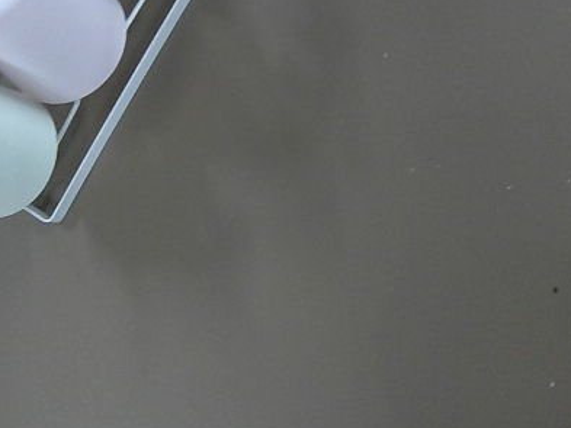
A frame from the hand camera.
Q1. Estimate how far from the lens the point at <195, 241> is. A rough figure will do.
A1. 44 cm

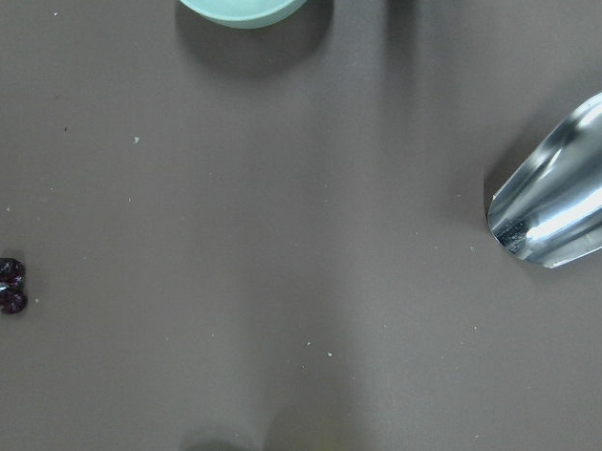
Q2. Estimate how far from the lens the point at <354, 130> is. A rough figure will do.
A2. 36 cm

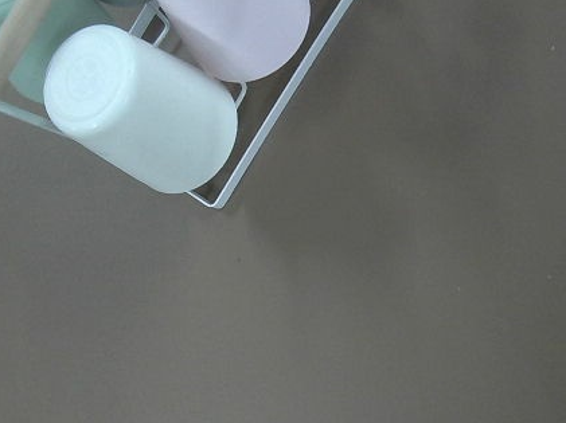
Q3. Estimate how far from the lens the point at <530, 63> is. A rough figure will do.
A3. 40 cm

